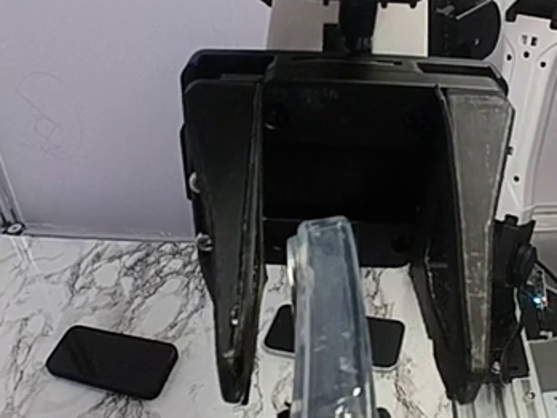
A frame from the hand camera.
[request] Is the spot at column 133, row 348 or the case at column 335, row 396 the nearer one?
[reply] The case at column 335, row 396, I think.
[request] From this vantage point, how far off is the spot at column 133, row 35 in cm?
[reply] 69.8 centimetres.
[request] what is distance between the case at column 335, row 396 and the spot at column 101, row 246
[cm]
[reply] Straight line: 76.6 centimetres.
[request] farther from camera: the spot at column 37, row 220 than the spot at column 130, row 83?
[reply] Yes
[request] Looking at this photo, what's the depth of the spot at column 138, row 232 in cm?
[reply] Approximately 86.9 centimetres.
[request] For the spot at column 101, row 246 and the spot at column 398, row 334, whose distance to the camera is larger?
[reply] The spot at column 101, row 246 is deeper.
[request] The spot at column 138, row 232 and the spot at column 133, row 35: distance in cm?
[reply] Approximately 32.4 centimetres.
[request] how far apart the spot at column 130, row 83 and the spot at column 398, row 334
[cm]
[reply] Estimated: 49.5 centimetres.
